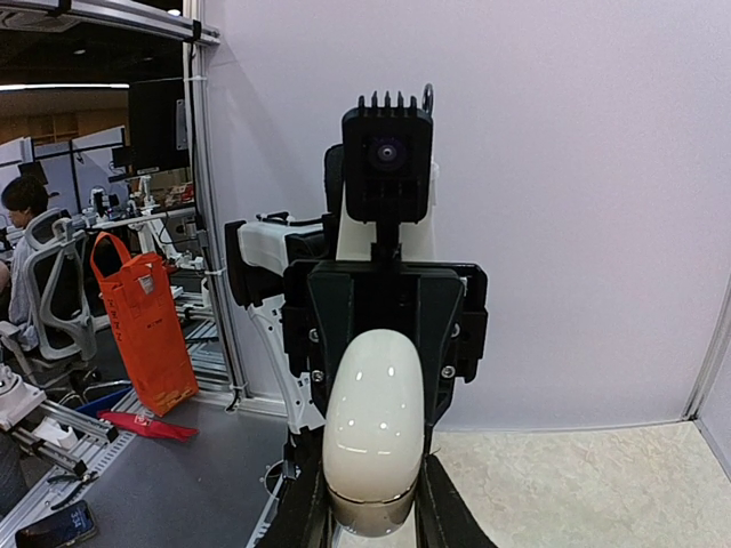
Is the spot at pixel x=151, y=117 or the spot at pixel x=89, y=102 the nearer one?
a. the spot at pixel x=89, y=102
b. the spot at pixel x=151, y=117
b
Let me know the depth of the spot at pixel x=252, y=369.
a. 1446 millimeters
b. 782 millimeters
c. 4943 millimeters
d. 2674 millimeters
b
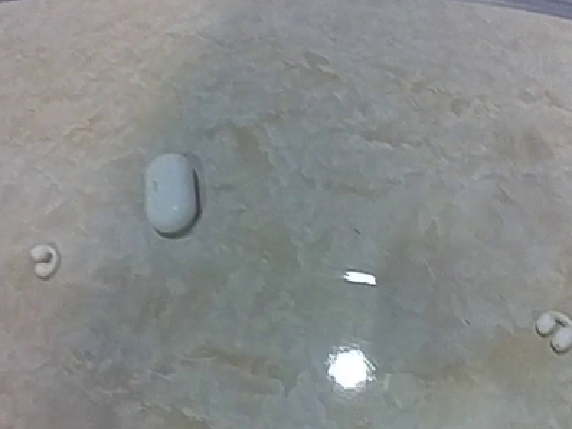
Let me know the depth of the spot at pixel x=535, y=226.
a. 318 millimeters
b. 193 millimeters
a
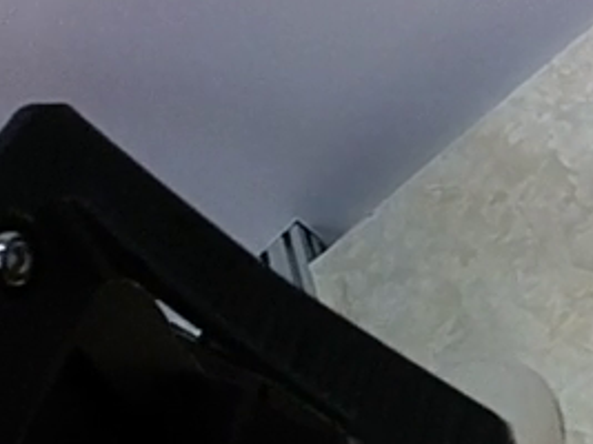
Let me know the depth of the spot at pixel x=52, y=47.
a. 552 millimeters
b. 1158 millimeters
a
